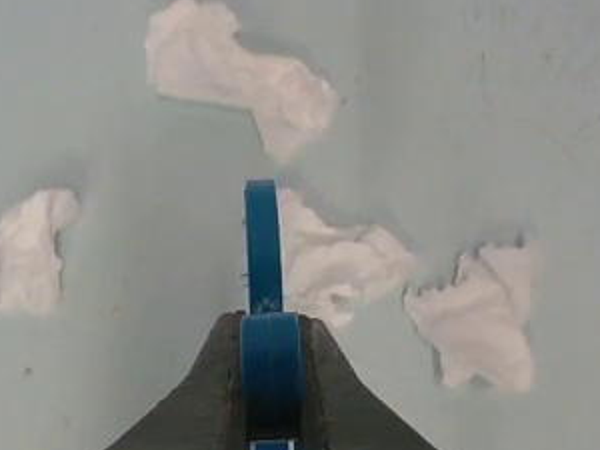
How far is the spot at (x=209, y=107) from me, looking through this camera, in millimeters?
It's roughly 462 millimeters from the lens.
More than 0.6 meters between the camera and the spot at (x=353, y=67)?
No
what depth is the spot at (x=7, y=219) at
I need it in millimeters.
Close to 451 millimeters.
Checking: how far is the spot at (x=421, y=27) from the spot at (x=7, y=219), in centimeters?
About 26.7 centimeters.
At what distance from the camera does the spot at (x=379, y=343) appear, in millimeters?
Somewhere near 403 millimeters.
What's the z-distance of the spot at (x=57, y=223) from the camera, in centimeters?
That's 44.6 centimeters.
